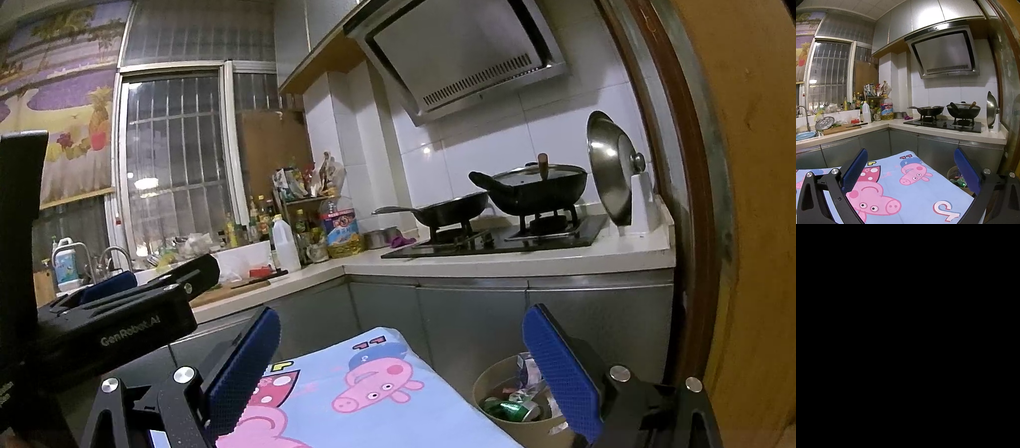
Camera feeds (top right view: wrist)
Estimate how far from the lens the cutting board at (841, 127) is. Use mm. 905 millimetres
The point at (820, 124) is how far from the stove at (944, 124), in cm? 130.9 centimetres
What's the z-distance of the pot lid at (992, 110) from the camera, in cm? 60.0 centimetres
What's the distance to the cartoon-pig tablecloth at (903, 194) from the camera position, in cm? 33.0 centimetres
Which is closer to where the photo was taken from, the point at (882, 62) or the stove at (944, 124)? The stove at (944, 124)
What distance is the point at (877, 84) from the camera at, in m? 1.571 metres
